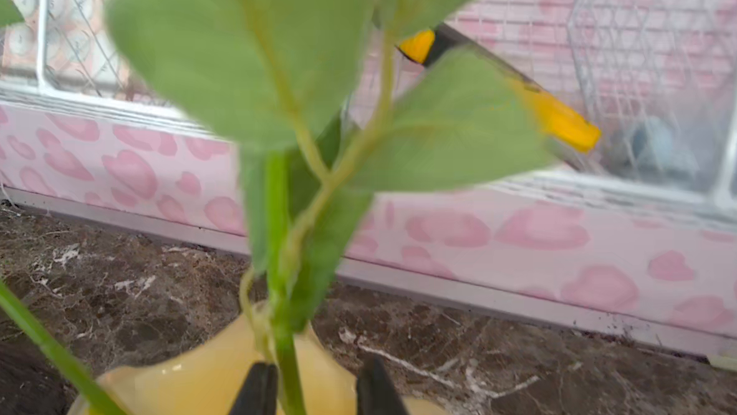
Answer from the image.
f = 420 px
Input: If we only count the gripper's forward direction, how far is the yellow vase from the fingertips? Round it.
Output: Approximately 4 cm.
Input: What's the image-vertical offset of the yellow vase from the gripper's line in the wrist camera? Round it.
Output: Down: 6 cm.
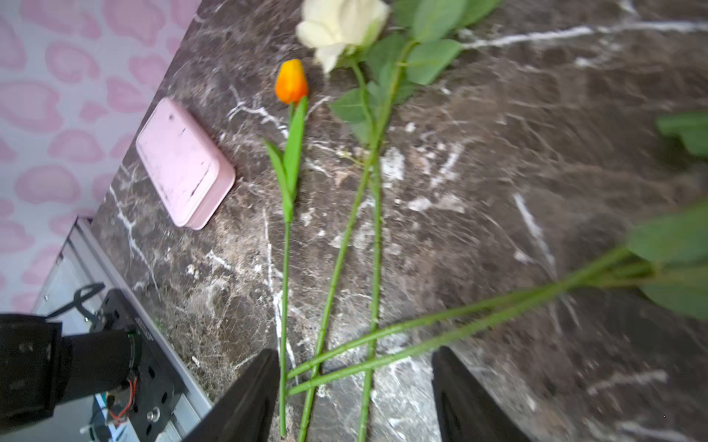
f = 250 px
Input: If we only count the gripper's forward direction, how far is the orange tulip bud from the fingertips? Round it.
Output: Approximately 23 cm.
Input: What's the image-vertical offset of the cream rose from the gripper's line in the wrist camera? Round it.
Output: Up: 14 cm.
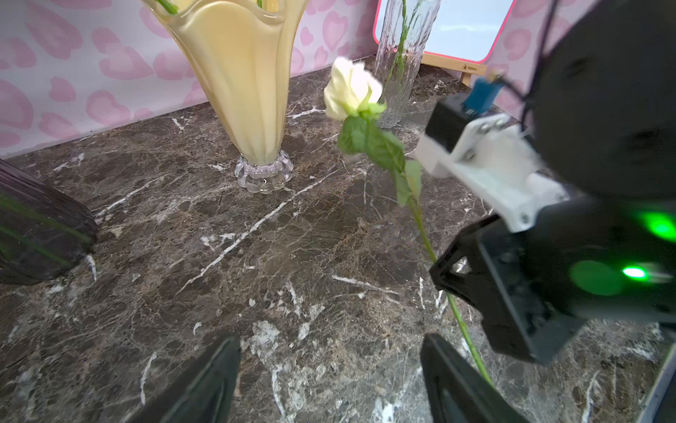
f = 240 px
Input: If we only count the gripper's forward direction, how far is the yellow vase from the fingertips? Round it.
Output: Approximately 17 cm.
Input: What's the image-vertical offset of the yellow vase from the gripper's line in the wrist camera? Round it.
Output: Up: 12 cm.
